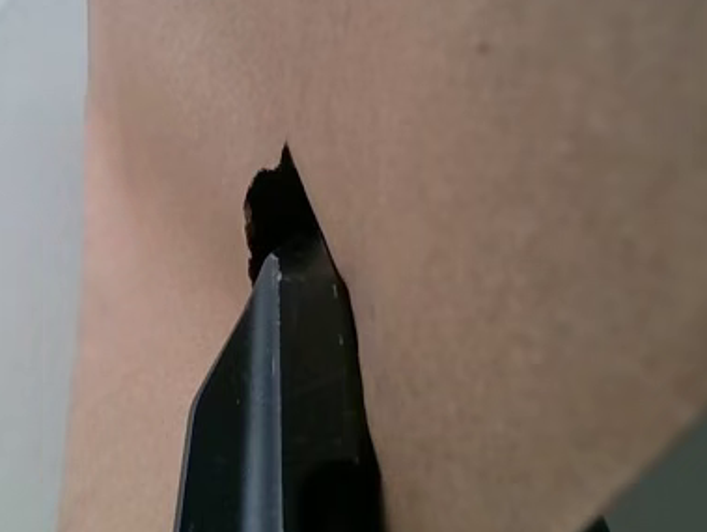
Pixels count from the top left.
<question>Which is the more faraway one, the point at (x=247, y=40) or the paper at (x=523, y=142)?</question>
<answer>The point at (x=247, y=40) is further.</answer>
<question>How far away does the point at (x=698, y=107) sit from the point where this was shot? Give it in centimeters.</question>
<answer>5.1 centimeters, roughly.</answer>
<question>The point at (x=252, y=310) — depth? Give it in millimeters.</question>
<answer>It's roughly 73 millimeters from the lens.</answer>
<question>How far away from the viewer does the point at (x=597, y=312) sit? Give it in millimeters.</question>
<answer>62 millimeters.</answer>
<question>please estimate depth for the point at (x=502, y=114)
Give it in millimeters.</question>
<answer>The camera is 65 millimeters from the point at (x=502, y=114).</answer>
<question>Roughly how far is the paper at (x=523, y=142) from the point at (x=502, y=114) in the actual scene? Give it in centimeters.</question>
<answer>It's about 0.3 centimeters.</answer>
